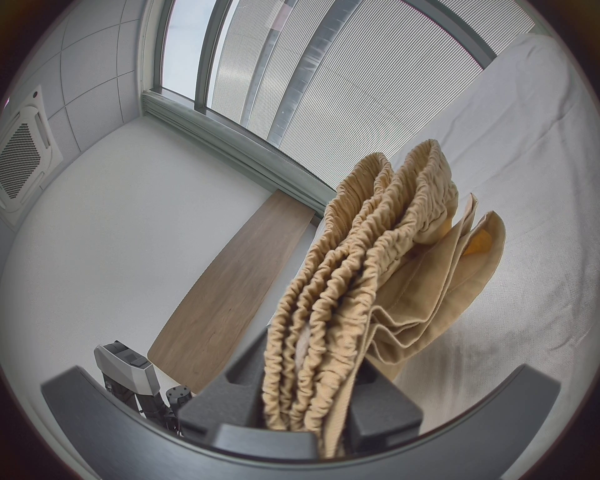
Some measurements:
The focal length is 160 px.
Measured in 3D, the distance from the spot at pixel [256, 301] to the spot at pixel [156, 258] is 0.708 m.
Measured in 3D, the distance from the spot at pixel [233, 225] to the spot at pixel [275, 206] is 0.365 m.
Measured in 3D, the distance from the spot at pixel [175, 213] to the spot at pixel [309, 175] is 1.035 m.
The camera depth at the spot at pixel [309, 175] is 1.193 m.
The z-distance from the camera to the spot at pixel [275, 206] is 1.277 m.
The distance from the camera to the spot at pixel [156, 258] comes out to 0.820 m.
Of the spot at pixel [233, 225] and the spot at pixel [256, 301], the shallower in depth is the spot at pixel [256, 301].
